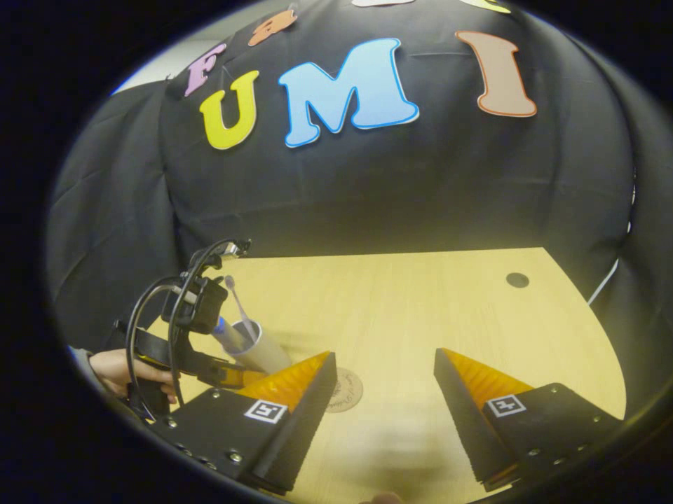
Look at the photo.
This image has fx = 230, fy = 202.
In the actual world, the spot at 404,109 is how far from the spot at 376,197? [inches] Use a full sentence. The real-world distance between the spot at 404,109 and the spot at 376,197 is approximately 9.9 inches.
How far from the camera would you say the spot at 444,177 is? [inches] Use a full sentence. The camera sees the spot at 444,177 at a depth of 17.1 inches.
Let me know the depth of the spot at 431,187. [inches] Use a full sentence. From where the picture was taken, the spot at 431,187 is about 18.2 inches away.
Figure out whether the spot at 350,400 or the spot at 339,315 is nearer the camera. Use a full sentence. Of the spot at 339,315 and the spot at 350,400, nearest the camera position is the spot at 350,400.
When you look at this picture and think about how far things are from the camera, which would you say is nearer, the spot at 404,109 or the spot at 376,197? Use a full sentence. Depth-wise, of the spot at 404,109 and the spot at 376,197, the nearer is the spot at 404,109.
Say the depth of the spot at 383,93. [inches] Use a full sentence. The range from the camera to the spot at 383,93 is 14.2 inches.
